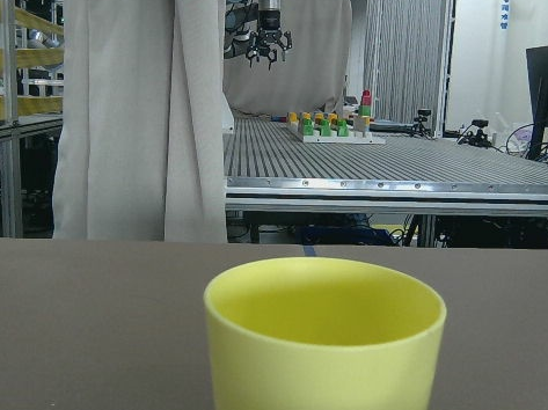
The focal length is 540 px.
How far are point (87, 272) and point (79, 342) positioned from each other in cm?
12.3

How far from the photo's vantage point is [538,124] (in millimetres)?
2076

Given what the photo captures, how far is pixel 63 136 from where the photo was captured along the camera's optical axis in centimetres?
105.7

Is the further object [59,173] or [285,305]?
[59,173]

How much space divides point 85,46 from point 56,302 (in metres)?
0.754

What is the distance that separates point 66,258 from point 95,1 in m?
0.687

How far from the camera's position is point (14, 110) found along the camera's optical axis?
220.5 cm

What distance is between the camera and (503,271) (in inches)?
19.07

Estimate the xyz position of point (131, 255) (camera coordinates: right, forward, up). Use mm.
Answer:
(-129, 491, -45)

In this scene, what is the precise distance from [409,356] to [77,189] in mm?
995

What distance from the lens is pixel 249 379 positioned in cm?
15.2

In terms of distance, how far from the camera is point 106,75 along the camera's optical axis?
0.996 metres

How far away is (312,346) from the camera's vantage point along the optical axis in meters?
0.141

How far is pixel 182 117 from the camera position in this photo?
102.9cm

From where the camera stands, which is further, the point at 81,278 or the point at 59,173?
the point at 59,173

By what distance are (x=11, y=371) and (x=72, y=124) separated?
82.2 centimetres

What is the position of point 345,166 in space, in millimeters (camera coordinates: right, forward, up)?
(180, 1346, 98)

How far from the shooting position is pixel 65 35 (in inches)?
40.35

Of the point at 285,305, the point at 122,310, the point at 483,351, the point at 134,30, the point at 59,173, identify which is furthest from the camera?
the point at 59,173

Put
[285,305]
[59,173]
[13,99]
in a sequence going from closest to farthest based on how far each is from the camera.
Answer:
[285,305] → [59,173] → [13,99]

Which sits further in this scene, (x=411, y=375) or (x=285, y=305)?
(x=285, y=305)

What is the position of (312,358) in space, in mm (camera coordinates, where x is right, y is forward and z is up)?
(10, 142, -40)

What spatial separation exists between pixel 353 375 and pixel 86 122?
97.6 centimetres
